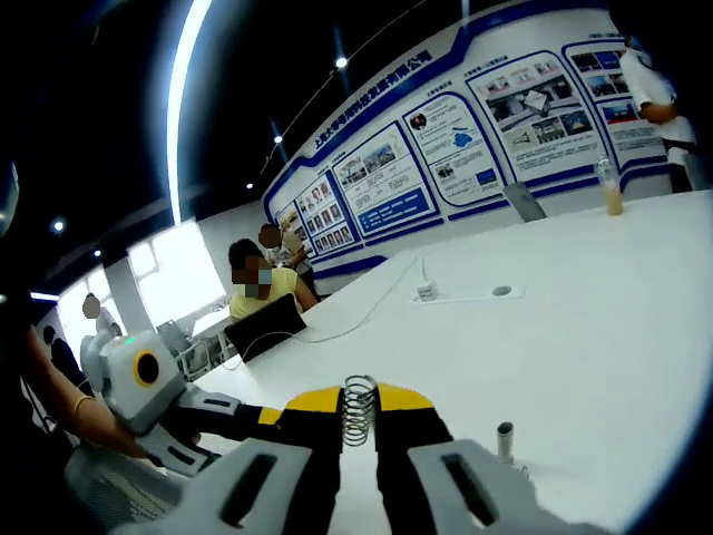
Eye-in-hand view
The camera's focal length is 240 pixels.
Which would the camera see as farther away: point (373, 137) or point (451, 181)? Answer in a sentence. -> Point (373, 137) is the more distant one.
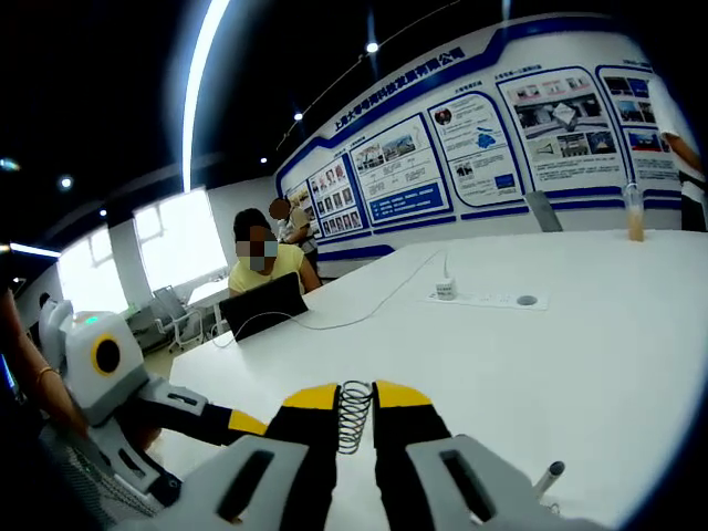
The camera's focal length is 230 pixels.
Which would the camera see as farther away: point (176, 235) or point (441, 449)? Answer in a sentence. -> Point (176, 235) is the more distant one.
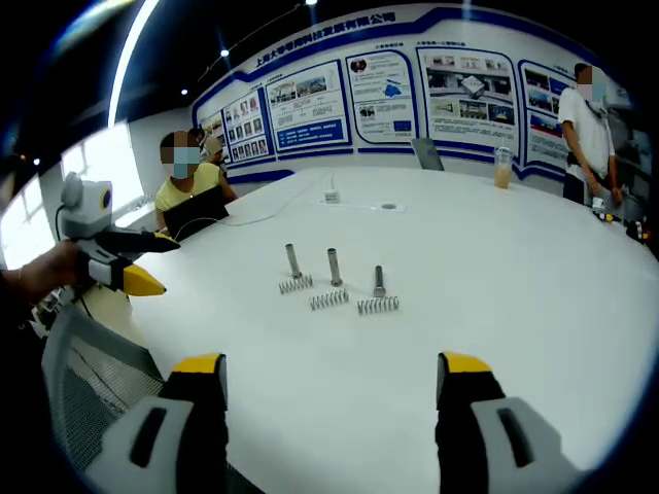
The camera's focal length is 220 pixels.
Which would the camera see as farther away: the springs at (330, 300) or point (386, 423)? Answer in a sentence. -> The springs at (330, 300) is the more distant one.
